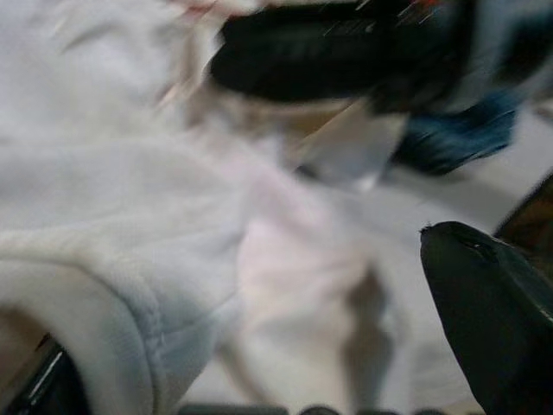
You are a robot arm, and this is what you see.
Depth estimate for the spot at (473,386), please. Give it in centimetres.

7.2 cm or so.

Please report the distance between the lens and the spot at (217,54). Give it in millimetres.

The depth is 139 mm.

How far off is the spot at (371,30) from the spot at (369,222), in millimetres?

Just about 103 mm.

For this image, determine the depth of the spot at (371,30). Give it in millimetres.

I'd say 123 mm.

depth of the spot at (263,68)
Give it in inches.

Looks like 5.3 in.

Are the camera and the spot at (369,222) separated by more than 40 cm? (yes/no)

No

